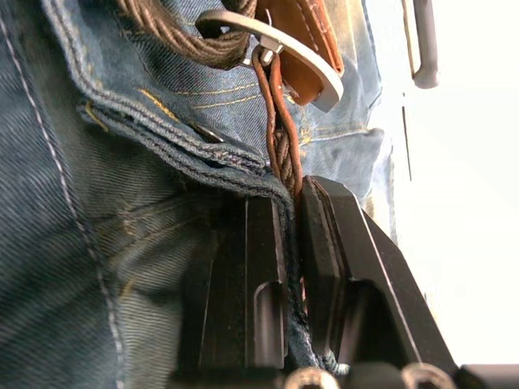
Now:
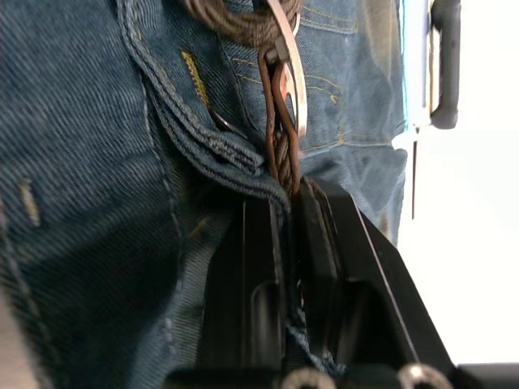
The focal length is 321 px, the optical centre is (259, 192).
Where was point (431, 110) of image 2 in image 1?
[413, 71]
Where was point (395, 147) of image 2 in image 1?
[371, 129]
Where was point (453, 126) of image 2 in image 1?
[437, 84]
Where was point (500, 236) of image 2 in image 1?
[500, 187]
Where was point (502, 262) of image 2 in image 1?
[505, 212]
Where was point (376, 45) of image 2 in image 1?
[339, 28]
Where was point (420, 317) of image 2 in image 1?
on the gripper
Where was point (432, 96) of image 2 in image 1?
[412, 57]
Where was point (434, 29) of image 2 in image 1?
out of view
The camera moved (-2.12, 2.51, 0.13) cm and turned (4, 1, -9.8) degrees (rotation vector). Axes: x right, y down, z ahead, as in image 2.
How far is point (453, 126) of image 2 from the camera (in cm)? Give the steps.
Match in image 1: (437, 84)
Lens distortion: small
Without the rotation = (437, 84) rotated by (-4, -1, 9.8) degrees = (440, 139)
Shift in x = 440 - 453 = -13 px
Pixels from centre = 440 - 259 = 181 px
Depth = (focal length * move right - pixels from centre * move ahead) / shift = (321 * (-2.12) - 181 * 0.13) / (-13) = (-680.52 - 23.53) / (-13) = -704.05 / (-13) = 54.2 cm
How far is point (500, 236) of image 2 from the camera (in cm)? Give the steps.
Match in image 1: (500, 187)
Lens distortion: small
Without the rotation = (500, 187) rotated by (-4, -1, 9.8) degrees = (488, 250)
Shift in y = 250 - 236 = 14 px
Pixels from centre = 250 - 192 = 58 px
Depth = (focal length * move down - pixels from centre * move ahead) / shift = (321 * 2.51 - 58 * 0.13) / 14 = (805.71 - 7.54) / 14 = 798.17 / 14 = 57.0 cm
